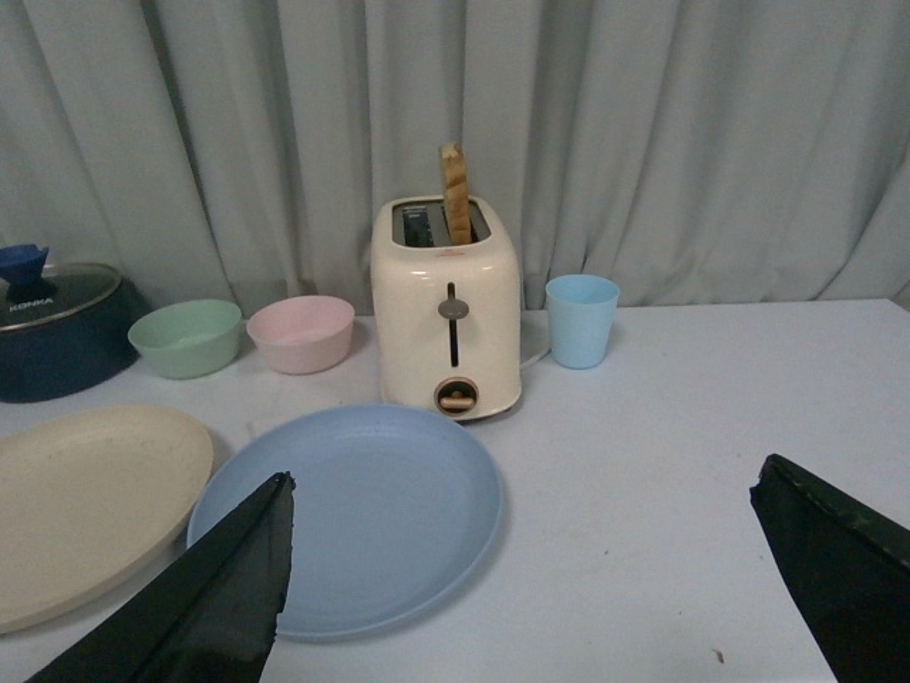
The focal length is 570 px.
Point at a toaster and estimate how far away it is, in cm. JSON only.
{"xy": [447, 299], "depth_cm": 46.0}
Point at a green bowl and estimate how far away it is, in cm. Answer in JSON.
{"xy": [181, 326], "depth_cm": 67.2}
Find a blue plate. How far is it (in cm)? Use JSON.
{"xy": [400, 490], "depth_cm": 45.8}
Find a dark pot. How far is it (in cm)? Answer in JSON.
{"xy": [64, 320], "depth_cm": 56.9}
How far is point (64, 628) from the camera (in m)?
0.363
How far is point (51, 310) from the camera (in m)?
0.573
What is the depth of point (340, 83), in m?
0.559
